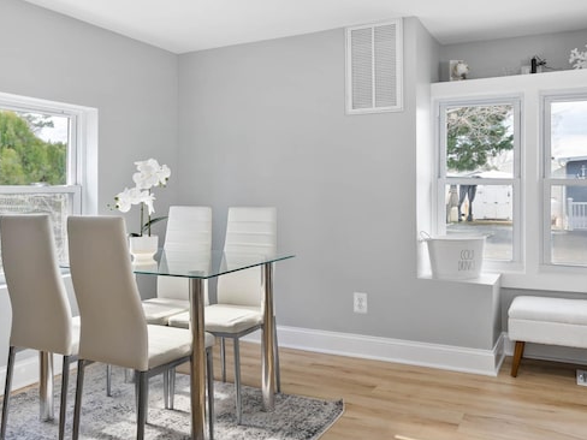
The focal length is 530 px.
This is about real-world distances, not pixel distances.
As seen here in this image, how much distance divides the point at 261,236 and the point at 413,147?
1240 mm

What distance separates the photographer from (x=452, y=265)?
3612 mm

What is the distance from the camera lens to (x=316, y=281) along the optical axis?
404 centimetres

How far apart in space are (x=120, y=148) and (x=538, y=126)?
310 cm

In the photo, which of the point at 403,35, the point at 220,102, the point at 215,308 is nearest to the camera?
the point at 215,308

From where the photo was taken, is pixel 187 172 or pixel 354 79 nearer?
pixel 354 79

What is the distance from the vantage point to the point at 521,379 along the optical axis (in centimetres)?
337

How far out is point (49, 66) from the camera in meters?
3.45

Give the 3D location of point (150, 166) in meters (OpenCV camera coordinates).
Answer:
(-0.82, -0.31, 3.03)

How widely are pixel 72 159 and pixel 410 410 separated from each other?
285cm

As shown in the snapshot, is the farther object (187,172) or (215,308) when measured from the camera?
(187,172)

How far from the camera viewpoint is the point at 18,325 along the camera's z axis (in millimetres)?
2597

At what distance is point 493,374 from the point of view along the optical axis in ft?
11.2

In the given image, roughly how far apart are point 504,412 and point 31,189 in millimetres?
3188

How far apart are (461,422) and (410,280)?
116 cm

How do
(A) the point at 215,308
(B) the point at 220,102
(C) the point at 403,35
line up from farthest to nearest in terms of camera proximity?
1. (B) the point at 220,102
2. (C) the point at 403,35
3. (A) the point at 215,308

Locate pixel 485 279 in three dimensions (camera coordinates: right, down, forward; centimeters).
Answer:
(134, 42, 366)

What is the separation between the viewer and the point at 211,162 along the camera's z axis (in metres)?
4.46

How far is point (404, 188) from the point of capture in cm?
370

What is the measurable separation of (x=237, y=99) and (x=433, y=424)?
2.86 meters

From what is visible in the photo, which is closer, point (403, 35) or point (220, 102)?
point (403, 35)

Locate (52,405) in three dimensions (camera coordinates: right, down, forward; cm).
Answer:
(-127, 98, 281)

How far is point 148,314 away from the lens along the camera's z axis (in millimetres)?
3028
